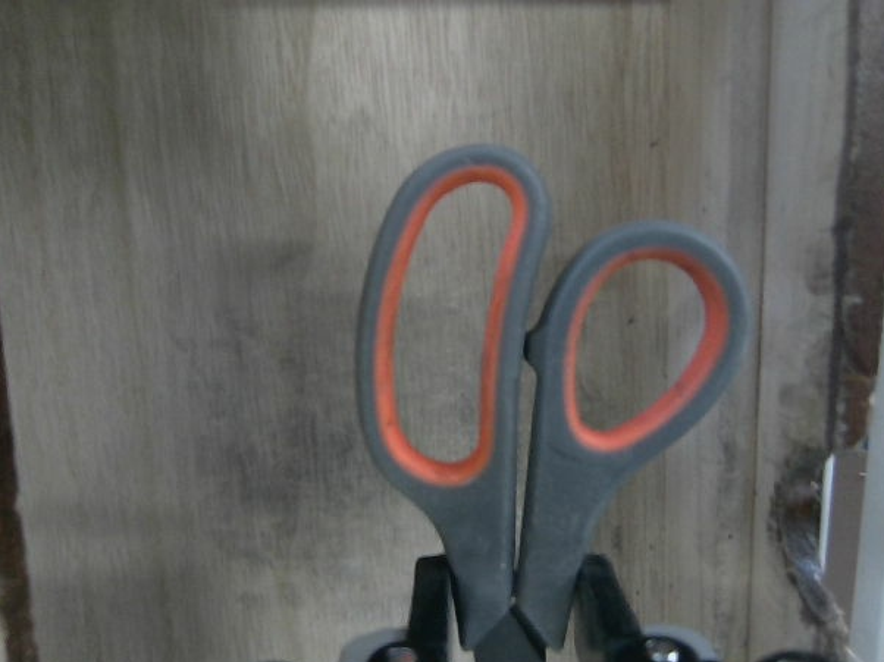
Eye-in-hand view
The side offset from the fingertips to the scissors @ [546, 397] works out to 5 millimetres right.
The up/down move of the end effector in its own frame that lines it up with the scissors @ [546, 397] is 52 millimetres up.
